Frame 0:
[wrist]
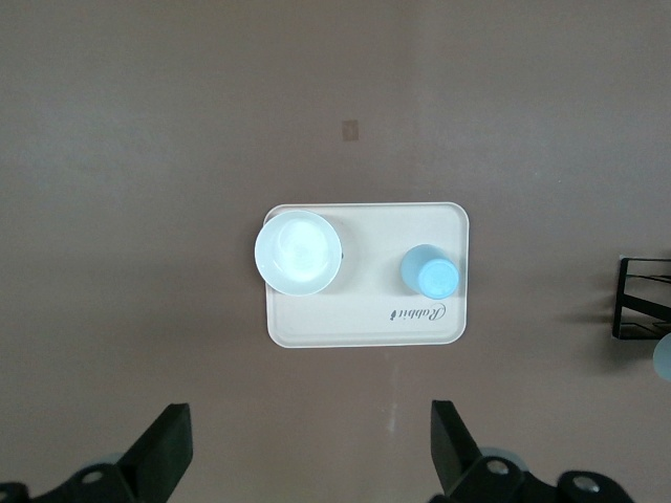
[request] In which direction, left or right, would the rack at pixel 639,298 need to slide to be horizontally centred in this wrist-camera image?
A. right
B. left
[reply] B
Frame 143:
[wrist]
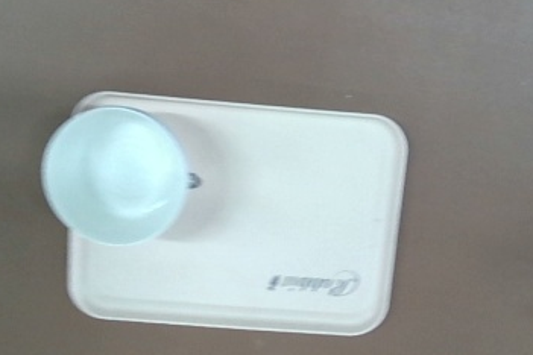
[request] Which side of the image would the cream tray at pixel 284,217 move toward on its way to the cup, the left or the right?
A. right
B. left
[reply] B
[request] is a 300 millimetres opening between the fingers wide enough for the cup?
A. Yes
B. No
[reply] A
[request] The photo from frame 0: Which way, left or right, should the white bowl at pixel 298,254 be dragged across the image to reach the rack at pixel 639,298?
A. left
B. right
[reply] B
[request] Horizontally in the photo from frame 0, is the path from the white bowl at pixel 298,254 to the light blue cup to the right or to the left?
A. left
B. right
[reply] B
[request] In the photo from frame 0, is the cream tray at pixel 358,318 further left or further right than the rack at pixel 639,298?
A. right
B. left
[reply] B
